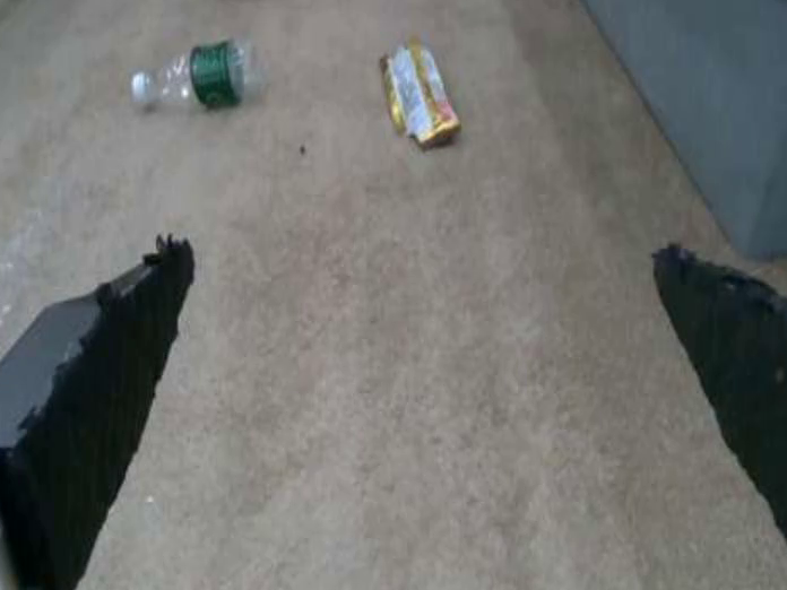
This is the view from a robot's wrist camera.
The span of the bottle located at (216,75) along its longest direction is 18 centimeters.
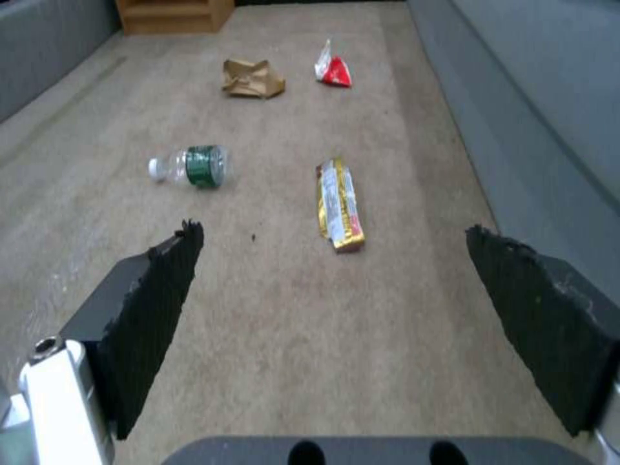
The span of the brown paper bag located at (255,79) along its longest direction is 17 centimeters.
